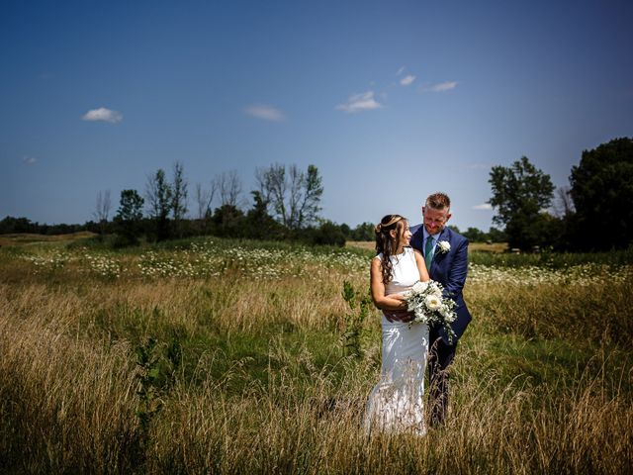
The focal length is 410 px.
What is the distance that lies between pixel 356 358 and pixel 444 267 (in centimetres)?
250

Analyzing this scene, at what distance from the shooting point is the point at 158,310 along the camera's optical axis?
821 cm

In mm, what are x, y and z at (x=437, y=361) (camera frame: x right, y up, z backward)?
(1196, -1226, -4023)

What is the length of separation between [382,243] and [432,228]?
607mm

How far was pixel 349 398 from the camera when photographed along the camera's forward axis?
11.7 feet

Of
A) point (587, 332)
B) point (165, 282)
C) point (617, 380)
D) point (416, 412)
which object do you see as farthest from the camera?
point (165, 282)

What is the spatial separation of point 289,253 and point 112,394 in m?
22.2

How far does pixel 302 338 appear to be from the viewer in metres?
7.33

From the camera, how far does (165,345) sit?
22.6 ft

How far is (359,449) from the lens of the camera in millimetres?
3180

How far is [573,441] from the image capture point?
3.19 metres

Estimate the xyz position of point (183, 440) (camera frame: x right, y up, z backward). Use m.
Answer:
(-1.06, -1.62, -3.24)

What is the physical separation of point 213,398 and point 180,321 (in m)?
4.11

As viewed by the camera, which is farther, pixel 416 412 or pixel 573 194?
pixel 573 194

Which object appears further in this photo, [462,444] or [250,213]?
[250,213]

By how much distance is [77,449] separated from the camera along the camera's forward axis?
3.42 m

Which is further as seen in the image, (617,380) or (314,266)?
(314,266)

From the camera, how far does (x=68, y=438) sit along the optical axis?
3.61 m

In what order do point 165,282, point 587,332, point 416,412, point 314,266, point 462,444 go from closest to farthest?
point 462,444, point 416,412, point 587,332, point 165,282, point 314,266

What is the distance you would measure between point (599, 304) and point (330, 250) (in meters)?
24.7

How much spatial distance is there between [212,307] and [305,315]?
200 centimetres

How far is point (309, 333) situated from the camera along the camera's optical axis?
7.55 m

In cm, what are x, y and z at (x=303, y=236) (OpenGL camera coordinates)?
(-155, 17, -4741)
